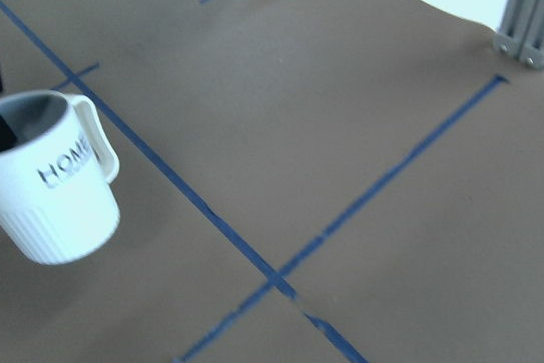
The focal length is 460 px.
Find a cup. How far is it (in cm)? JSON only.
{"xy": [43, 188], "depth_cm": 31.4}
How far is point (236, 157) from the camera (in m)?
0.500
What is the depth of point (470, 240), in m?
0.418
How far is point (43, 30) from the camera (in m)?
0.667
